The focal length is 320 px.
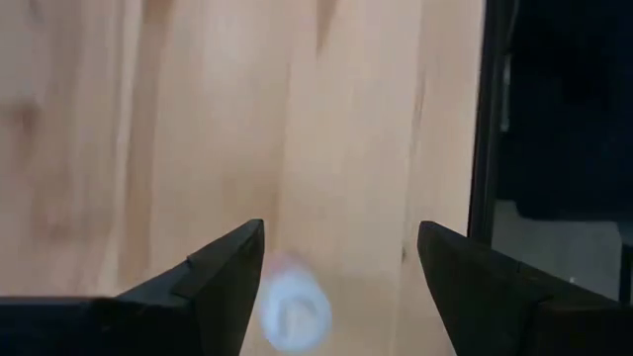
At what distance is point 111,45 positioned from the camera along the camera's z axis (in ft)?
0.613

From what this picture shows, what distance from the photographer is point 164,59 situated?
195mm

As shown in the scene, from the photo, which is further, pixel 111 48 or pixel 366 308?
pixel 366 308

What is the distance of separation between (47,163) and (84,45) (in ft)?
0.232

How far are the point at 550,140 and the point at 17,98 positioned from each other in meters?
0.376

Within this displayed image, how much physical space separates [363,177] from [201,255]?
0.166 m

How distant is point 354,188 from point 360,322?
98 millimetres

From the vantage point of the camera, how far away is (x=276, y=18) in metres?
0.212

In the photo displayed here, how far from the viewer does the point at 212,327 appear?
0.065 m

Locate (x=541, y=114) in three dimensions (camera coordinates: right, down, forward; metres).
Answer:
(0.188, -0.056, 0.267)

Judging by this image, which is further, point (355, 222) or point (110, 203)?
point (355, 222)

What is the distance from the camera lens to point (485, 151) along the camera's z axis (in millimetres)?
256

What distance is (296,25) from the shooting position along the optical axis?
0.215m

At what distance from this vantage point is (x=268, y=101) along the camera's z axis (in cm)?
21.1

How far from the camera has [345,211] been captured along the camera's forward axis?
227 mm

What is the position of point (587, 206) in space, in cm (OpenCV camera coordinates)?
(23.8, 2.3, 28.0)

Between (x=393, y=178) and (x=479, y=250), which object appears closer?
(x=479, y=250)
